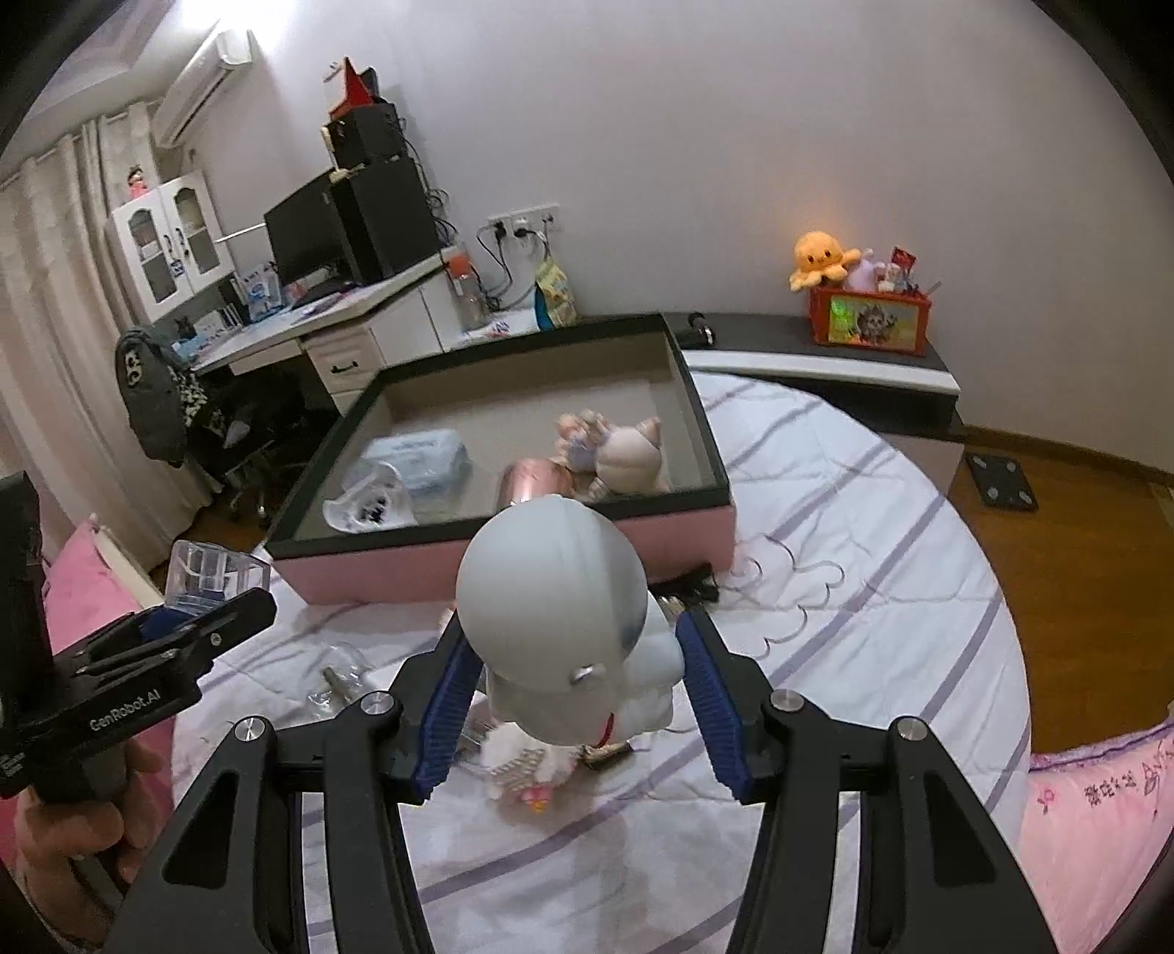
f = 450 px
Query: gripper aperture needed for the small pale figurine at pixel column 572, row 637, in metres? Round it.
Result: About 0.04 metres.
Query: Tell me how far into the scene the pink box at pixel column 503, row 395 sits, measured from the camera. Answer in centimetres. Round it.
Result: About 41 centimetres.
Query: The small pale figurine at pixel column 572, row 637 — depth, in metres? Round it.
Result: About 0.08 metres.
